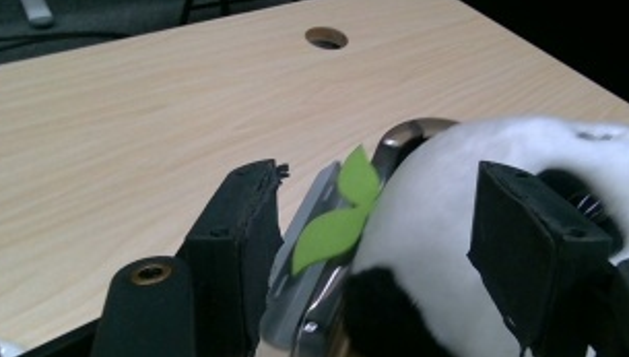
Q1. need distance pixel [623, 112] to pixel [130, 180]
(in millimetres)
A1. 514 mm.

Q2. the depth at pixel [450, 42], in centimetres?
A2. 54.3 cm.

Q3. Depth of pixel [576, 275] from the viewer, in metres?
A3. 0.068 m.

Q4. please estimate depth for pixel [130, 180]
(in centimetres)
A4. 33.7 cm.

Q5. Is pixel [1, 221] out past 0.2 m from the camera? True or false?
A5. True.

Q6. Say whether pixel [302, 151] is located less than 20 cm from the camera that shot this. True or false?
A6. False.

